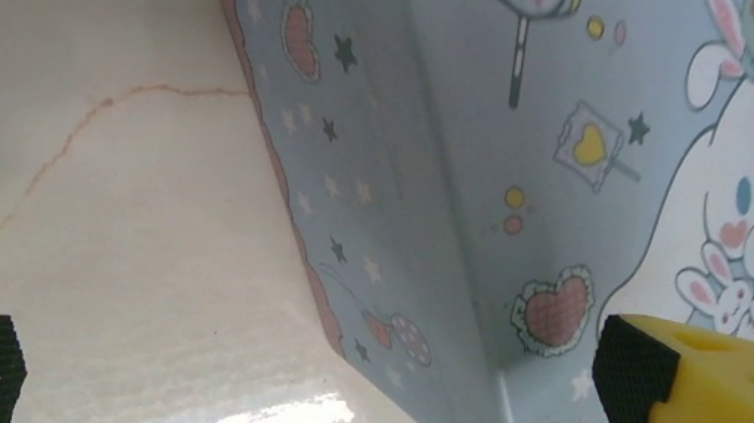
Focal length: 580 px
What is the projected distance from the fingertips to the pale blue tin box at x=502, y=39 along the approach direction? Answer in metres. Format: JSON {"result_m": 0.010}
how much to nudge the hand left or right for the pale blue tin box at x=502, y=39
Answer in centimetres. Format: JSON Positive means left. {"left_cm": -2.8}
